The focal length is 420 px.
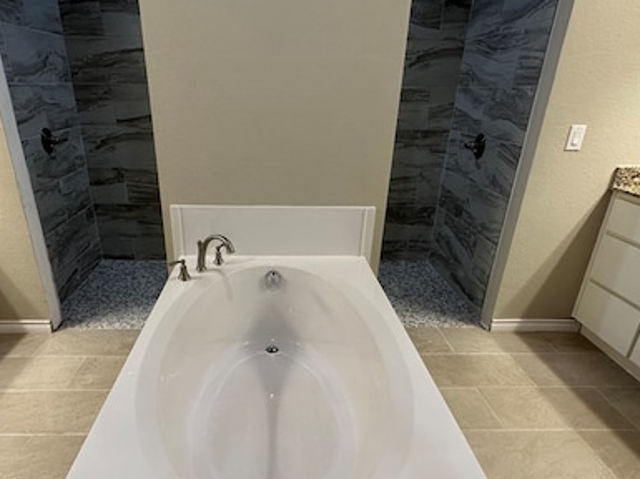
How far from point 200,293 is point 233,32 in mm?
1098

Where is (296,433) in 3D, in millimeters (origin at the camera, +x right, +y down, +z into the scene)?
(-96, 751, 1531)

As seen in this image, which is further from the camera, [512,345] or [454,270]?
[454,270]

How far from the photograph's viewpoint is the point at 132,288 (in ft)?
9.11

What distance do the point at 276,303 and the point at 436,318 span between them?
113cm

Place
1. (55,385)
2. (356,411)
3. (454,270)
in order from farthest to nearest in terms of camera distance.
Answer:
1. (454,270)
2. (55,385)
3. (356,411)

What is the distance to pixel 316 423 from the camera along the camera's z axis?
1.56 meters

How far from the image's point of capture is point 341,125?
6.59 feet

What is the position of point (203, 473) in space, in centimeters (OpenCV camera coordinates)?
(-39, 78, 128)

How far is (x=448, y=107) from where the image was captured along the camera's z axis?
10.5 ft

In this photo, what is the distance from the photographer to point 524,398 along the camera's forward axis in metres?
1.94

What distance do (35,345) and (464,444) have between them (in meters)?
2.18

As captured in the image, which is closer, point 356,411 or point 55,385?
point 356,411

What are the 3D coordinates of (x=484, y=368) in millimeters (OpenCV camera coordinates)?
(812, 666, 2148)

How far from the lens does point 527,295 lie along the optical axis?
2459mm

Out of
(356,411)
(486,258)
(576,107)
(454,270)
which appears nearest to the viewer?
(356,411)

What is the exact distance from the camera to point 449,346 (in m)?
2.31

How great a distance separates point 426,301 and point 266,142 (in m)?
1.51

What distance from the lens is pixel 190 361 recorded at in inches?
61.2

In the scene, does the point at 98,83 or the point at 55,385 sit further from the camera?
the point at 98,83

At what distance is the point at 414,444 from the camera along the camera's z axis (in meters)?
0.95

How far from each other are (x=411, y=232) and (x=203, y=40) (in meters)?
2.16

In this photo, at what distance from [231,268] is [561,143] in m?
1.66
